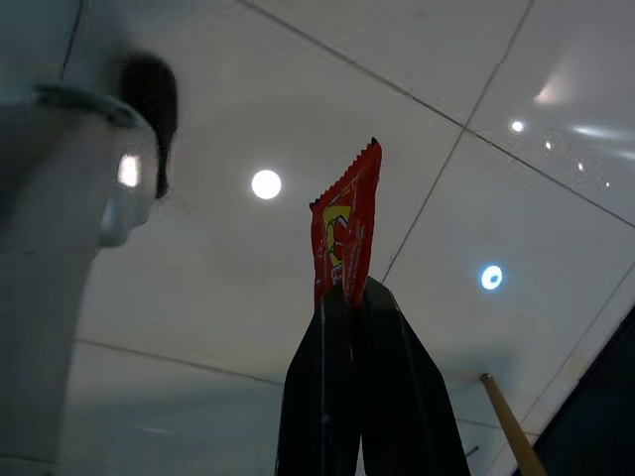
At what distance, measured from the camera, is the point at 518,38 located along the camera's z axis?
0.649 meters

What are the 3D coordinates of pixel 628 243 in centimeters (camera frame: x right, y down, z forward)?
(72.0, 2.4, 91.9)

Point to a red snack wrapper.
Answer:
(347, 233)

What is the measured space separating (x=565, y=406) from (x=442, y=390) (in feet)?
4.556

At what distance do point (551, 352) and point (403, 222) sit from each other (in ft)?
1.930

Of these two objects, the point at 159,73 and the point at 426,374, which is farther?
the point at 159,73

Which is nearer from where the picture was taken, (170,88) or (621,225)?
(170,88)

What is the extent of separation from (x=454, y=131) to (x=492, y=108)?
76 millimetres

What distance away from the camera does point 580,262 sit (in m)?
0.899

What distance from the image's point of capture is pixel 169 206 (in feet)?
1.980

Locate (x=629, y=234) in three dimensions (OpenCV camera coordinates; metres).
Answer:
(0.714, 0.004, 0.908)

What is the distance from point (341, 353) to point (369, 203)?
3.5cm

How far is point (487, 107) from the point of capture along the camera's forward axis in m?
0.682

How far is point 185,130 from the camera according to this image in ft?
1.874

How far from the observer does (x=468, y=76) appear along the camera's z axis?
0.650 m

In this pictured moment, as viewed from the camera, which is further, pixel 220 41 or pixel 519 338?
pixel 519 338

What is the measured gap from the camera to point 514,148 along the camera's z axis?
28.81 inches

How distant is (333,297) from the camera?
0.297ft
